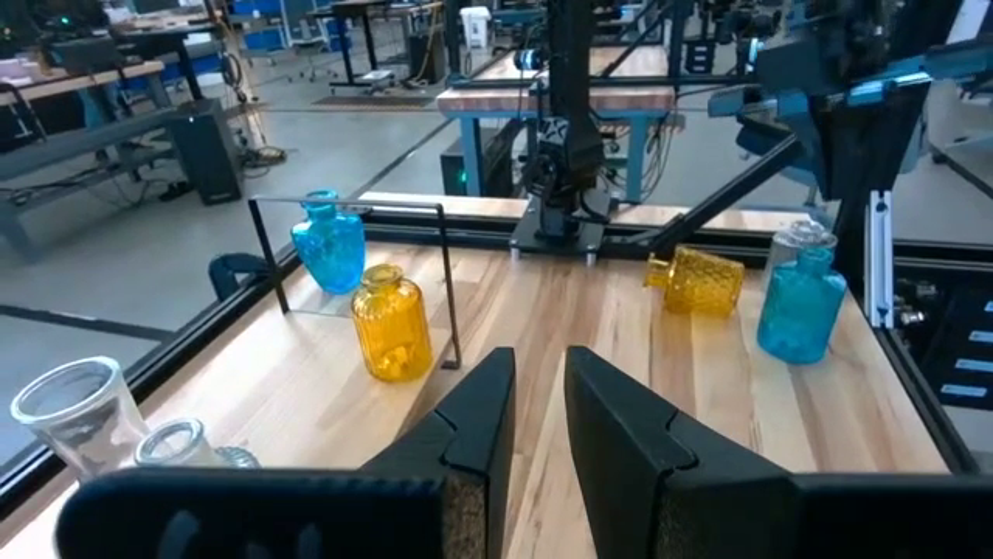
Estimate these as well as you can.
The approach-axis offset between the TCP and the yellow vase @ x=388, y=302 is 0.292 metres.
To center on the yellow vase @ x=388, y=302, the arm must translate left.
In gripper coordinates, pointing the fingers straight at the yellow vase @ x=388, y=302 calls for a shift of 0.104 metres to the left and 0.102 metres down.
